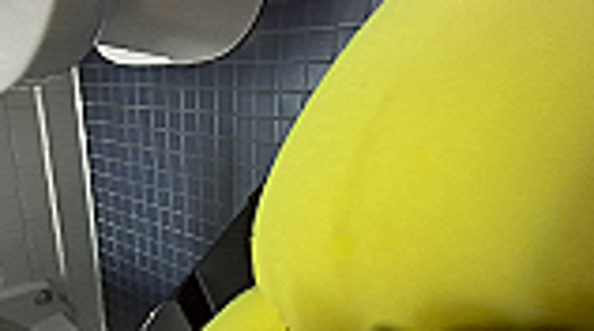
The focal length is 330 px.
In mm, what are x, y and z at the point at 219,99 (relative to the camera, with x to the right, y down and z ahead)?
(-166, -142, 703)

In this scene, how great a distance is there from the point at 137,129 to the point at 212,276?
21.55 inches

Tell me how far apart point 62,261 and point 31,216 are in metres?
0.18

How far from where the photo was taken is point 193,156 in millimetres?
768

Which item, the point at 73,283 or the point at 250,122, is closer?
the point at 250,122

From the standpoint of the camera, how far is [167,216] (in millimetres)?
851

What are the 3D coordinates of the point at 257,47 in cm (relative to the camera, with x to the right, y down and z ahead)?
(-7.7, -22.9, 63.5)

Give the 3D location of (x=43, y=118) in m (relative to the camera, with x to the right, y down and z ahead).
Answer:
(-0.714, -0.133, 0.886)

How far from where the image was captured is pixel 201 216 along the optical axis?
0.79 meters

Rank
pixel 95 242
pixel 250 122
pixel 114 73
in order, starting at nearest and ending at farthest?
pixel 250 122
pixel 114 73
pixel 95 242

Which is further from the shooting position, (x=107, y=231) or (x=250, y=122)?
(x=107, y=231)

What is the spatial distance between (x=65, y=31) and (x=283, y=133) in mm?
387

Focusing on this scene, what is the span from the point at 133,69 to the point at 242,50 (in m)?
0.35

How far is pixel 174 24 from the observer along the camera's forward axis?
0.54 m

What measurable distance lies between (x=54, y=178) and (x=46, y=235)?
0.17 metres

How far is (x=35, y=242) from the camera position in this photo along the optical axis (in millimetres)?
912

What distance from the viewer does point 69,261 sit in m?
0.99

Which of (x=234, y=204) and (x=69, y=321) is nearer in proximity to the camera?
(x=234, y=204)

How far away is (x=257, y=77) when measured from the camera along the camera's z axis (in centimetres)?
64.7

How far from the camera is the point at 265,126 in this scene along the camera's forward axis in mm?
660

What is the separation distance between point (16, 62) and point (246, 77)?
15.29 inches

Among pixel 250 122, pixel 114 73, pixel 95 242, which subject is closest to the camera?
pixel 250 122

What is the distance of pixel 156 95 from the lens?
2.609 feet
